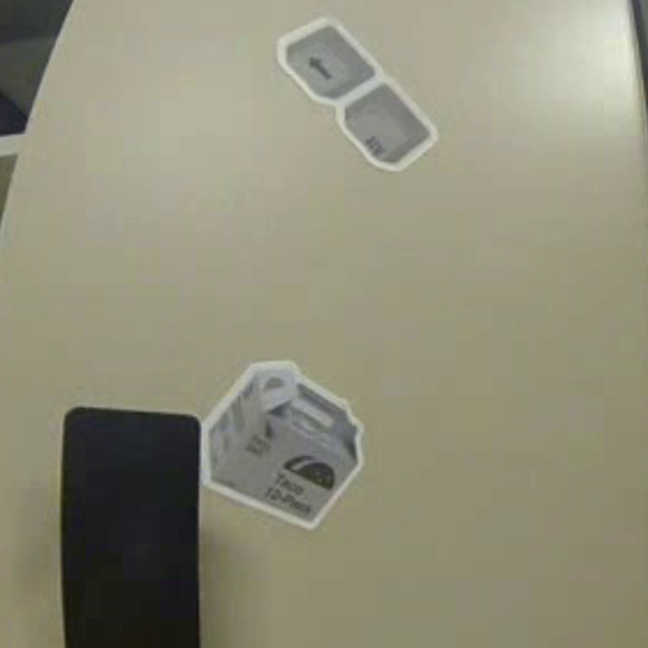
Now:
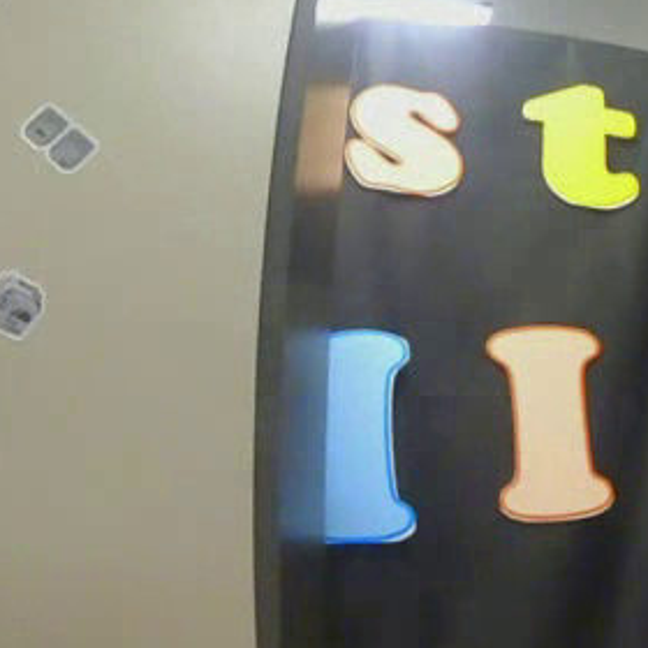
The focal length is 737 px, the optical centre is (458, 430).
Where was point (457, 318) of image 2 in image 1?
hidden
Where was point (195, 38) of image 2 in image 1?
[510, 38]
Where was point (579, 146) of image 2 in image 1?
out of view
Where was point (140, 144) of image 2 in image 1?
[458, 185]
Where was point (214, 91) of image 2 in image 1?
[559, 117]
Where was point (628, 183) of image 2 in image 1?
out of view
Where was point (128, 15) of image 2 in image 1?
out of view
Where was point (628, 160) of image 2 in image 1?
out of view
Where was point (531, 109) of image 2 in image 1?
out of view
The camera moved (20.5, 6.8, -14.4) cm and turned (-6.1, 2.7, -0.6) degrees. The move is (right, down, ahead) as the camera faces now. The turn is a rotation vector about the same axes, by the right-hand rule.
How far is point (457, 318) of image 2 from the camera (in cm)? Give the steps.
Match in image 1: hidden, so can't triangulate
Depth ~ 107.1 cm
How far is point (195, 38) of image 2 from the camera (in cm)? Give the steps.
Match in image 1: (510, 38)
Lens distortion: too large to triangulate
Depth ~ 44.2 cm
